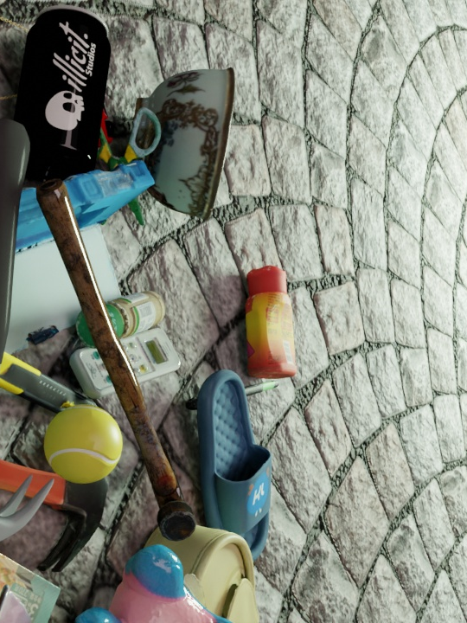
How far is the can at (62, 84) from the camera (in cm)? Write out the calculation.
Opposite edges: (73, 6), (47, 180)
Physical size across the line of sight ≈ 16.3 cm
Size in the image = sqrt((73 - 47)^2 + (180 - 6)^2) = 176 px
Focal length ≈ 790 px
Distance = focal length * physical size / size in the image = 790 * 16.3 / 176 = 73.2 cm
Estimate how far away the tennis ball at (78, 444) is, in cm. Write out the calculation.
Opposite edges: (43, 444), (123, 444)
Physical size across the line of sight ≈ 6.6 cm
Size in the image = 123 - 43 = 80 px
Distance = focal length * physical size / size in the image = 790 * 6.6 / 80 = 65.2 cm
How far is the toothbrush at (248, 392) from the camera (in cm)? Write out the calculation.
Opposite edges: (184, 406), (277, 381)
Physical size across the line of sight ≈ 11.1 cm
Size in the image = sqrt((277 - 184)^2 + (406 - 381)^2) = 96 px
Distance = focal length * physical size / size in the image = 790 * 11.1 / 96 = 91.3 cm
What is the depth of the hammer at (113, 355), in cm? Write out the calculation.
Opposite edges: (49, 180), (183, 540)
Physical size across the line of sight ≈ 33.1 cm
Size in the image = sqrt((183 - 49)^2 + (540 - 180)^2) = 384 px
Distance = focal length * physical size / size in the image = 790 * 33.1 / 384 = 68.1 cm
